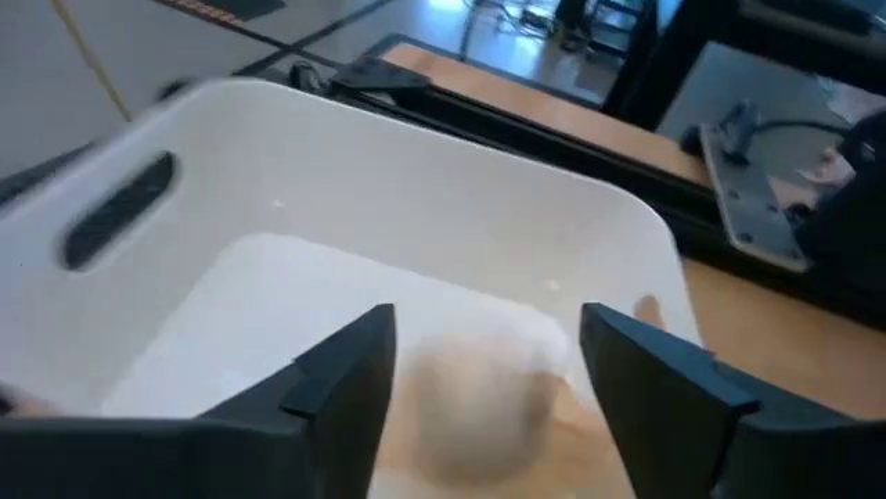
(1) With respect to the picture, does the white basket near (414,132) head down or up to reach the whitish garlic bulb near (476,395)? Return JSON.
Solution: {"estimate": "down"}
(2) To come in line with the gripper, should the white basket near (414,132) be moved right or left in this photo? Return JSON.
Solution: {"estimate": "right"}
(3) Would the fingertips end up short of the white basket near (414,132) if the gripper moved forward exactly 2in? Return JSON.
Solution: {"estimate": true}
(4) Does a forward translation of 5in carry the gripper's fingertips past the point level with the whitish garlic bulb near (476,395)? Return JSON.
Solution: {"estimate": true}
